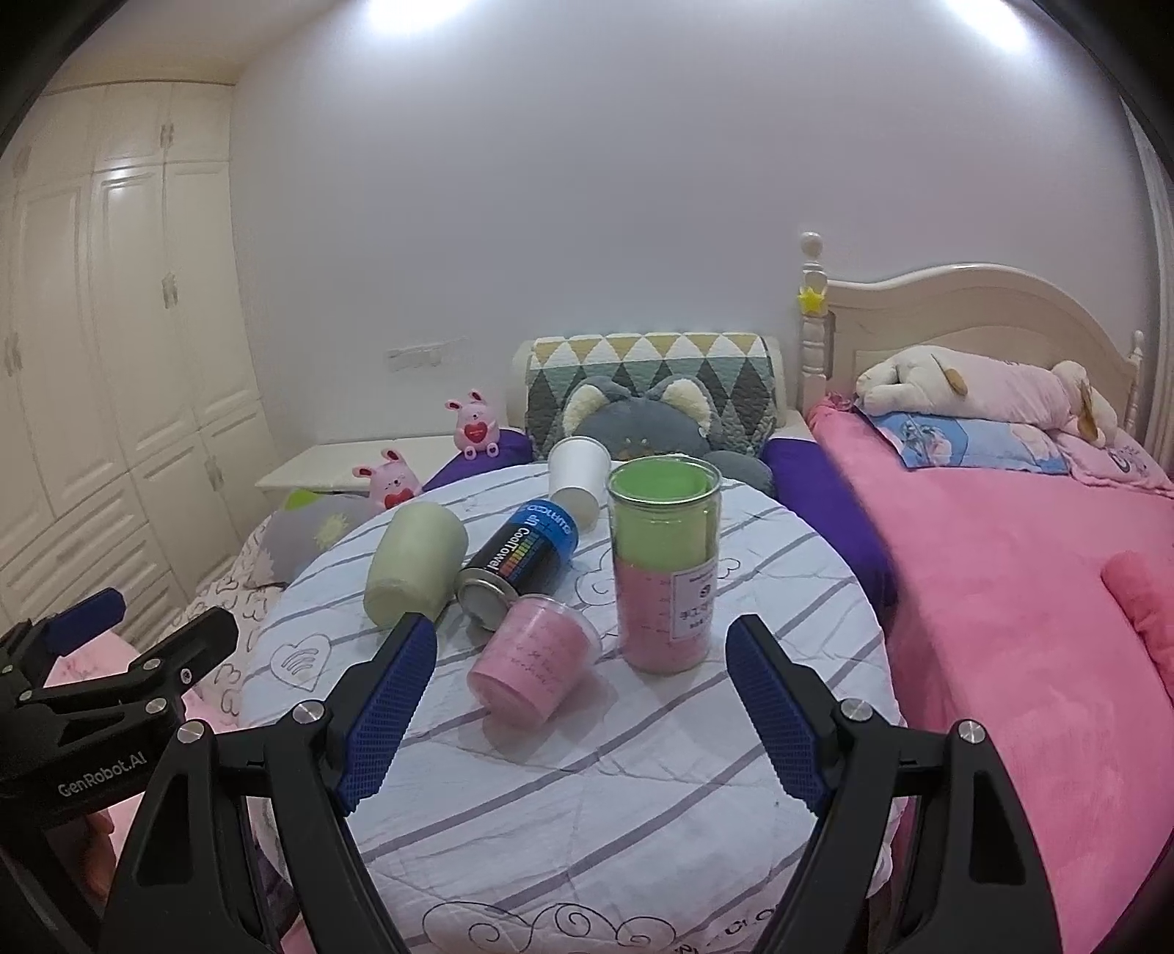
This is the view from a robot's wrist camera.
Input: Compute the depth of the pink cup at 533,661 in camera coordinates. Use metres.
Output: 0.247 metres.
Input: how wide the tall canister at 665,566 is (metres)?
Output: 0.061 metres.
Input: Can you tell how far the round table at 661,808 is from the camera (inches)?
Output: 7.7 inches.
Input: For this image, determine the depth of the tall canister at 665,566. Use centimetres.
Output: 24.7 centimetres.
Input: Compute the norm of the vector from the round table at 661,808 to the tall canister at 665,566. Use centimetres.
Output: 13.6 centimetres.
